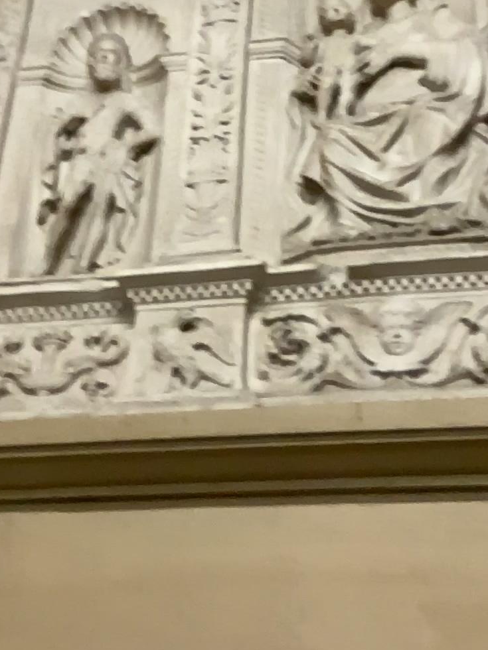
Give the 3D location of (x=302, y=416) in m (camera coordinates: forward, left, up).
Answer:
(1.75, -0.09, -0.15)

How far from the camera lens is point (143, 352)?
201cm

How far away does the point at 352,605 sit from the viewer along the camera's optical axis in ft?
5.56

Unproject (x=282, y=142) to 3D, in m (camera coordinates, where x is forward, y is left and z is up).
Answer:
(2.21, -0.08, 0.38)

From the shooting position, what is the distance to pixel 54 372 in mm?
2065

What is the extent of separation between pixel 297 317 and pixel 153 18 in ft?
3.09

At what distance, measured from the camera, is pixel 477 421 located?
1.69 metres

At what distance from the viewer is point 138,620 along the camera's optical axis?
1767mm

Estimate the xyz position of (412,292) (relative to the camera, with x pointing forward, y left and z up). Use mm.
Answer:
(1947, -305, 59)

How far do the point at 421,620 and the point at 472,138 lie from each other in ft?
3.08

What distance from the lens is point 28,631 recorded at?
180 cm

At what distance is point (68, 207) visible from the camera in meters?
2.30

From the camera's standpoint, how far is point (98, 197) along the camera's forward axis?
7.50 ft

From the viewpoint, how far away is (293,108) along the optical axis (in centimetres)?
225
